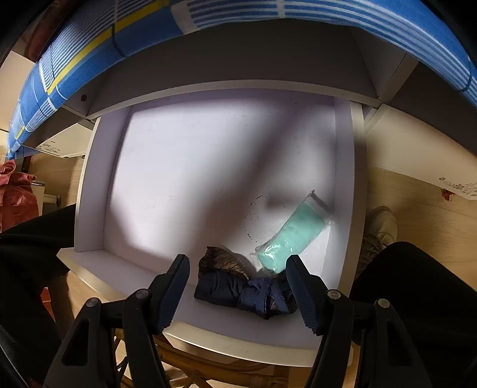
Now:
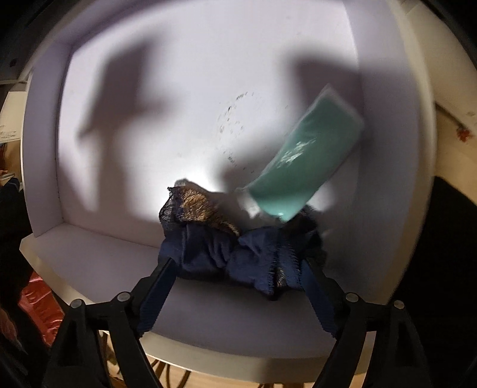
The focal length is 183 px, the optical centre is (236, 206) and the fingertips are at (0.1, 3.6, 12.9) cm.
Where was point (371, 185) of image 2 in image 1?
[331, 254]
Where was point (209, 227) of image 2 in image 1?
[231, 273]
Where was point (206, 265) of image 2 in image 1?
[228, 295]
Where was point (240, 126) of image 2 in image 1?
[256, 216]
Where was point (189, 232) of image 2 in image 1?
[218, 275]
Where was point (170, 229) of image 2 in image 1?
[206, 272]
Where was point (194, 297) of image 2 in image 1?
[218, 313]
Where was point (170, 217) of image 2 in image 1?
[206, 264]
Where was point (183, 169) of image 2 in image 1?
[216, 236]
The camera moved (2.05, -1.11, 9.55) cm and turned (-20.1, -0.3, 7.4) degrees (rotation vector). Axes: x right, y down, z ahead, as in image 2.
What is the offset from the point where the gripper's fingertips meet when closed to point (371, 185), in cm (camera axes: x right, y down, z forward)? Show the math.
In image 1: (331, 254)
Lens distortion: too large to triangulate
Depth by eye ≈ 11.0 cm
Right of the camera ≈ 10.2 cm
Down from the camera ≈ -1.6 cm
From the fingertips = (right, down, depth) - fingertips = (10.2, -1.6, 11.0) - (0.1, 3.6, 12.9) = (10.1, -5.2, -1.9) cm
Is that point where the fingertips would close? no
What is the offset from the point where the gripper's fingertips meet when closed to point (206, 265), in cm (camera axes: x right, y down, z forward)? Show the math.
In image 1: (228, 295)
Lens distortion: too large to triangulate
Depth by eye ≈ 13.5 cm
Right of the camera ≈ -2.3 cm
Down from the camera ≈ 4.5 cm
From the fingertips = (right, down, depth) - fingertips = (-2.3, 4.5, 13.5) - (0.1, 3.6, 12.9) = (-2.4, 0.9, 0.6) cm
Is that point where the fingertips would close? maybe
